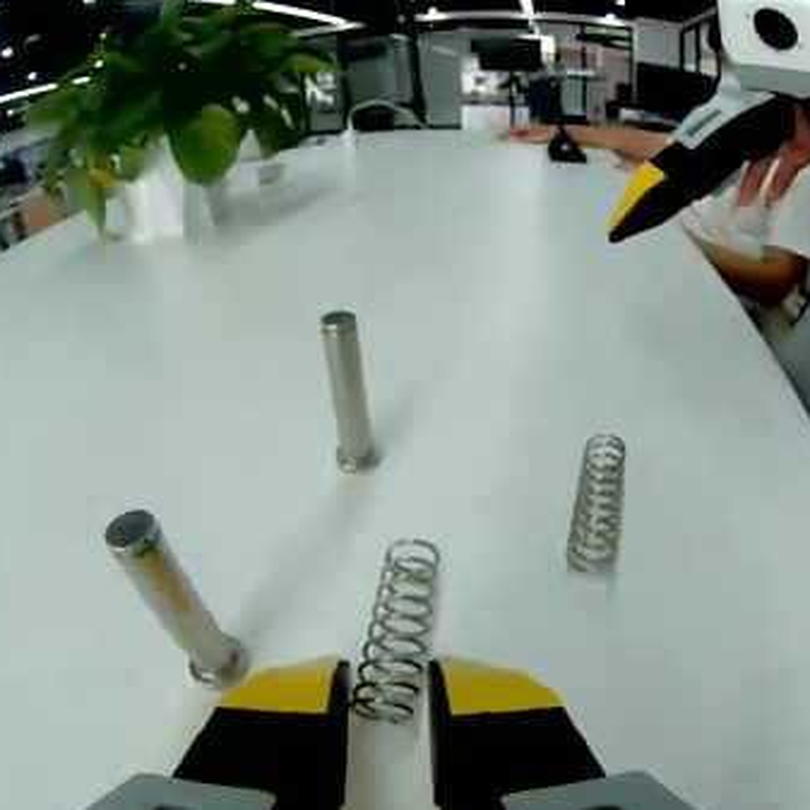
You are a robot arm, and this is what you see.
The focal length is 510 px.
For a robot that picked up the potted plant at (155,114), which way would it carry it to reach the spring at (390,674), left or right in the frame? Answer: Right.
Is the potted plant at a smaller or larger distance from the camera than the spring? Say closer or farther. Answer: Farther.
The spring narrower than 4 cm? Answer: Yes.
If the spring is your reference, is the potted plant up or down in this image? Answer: Up.
